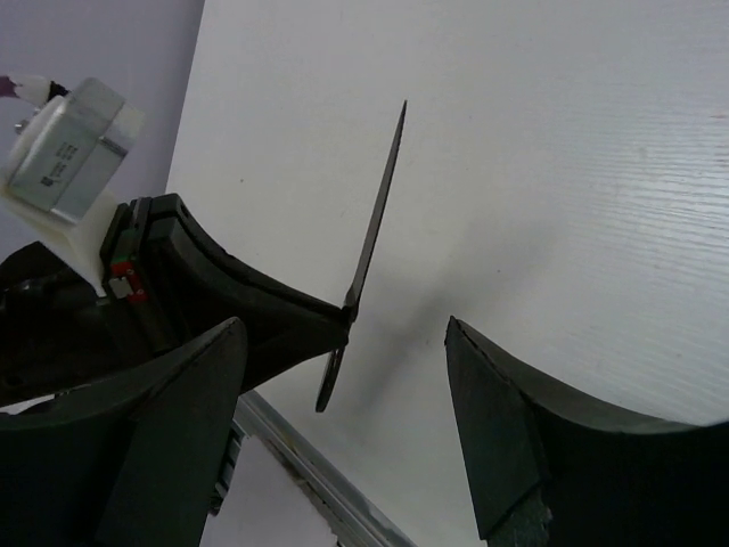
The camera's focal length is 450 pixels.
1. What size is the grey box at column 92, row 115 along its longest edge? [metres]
approx. 0.051 metres
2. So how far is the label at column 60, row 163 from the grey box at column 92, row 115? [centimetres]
approx. 1.9 centimetres
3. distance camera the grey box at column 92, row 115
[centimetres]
approx. 14.6 centimetres
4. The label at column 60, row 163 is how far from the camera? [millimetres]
approx. 145 millimetres
